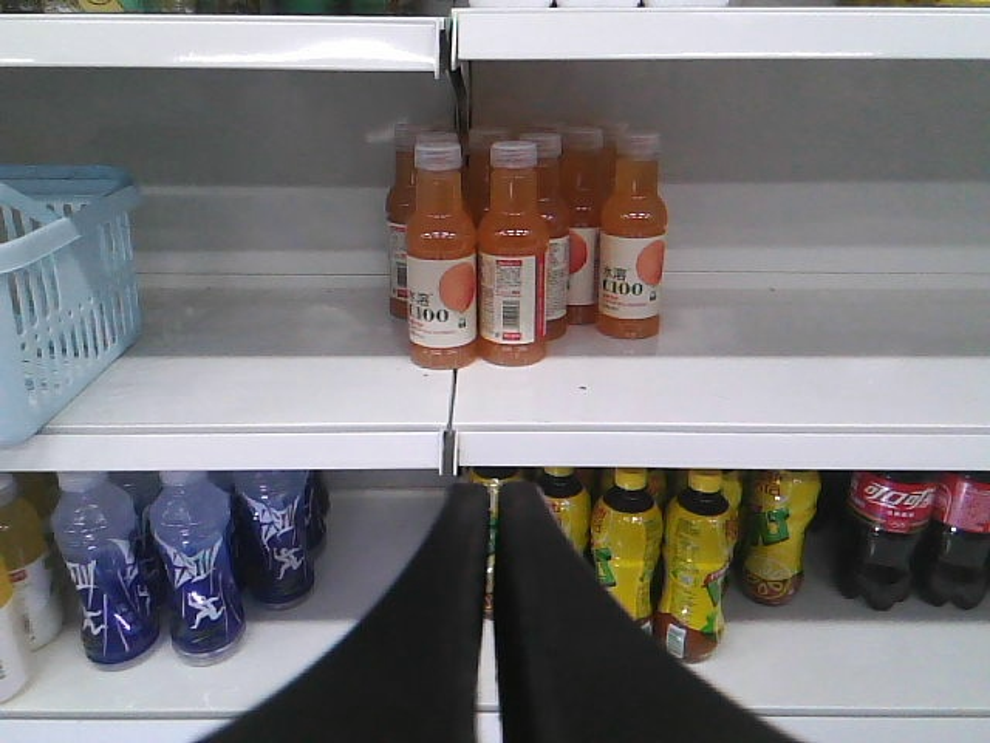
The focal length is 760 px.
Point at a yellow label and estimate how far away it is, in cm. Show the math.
Position in the image: (624, 537)
Endpoints: (595, 557), (656, 564)
Apparent size = sqrt((656 - 595)^2 + (564 - 557)^2) = 61 px
Real size ≈ 5.9 cm
Distance = focal length * real size / apparent size = 760 * 5.9 / 61 = 73.5 cm
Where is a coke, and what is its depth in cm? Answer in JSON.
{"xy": [888, 506], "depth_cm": 78.3}
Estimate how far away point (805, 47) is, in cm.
48.3
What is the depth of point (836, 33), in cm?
48.1
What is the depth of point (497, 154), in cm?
64.9
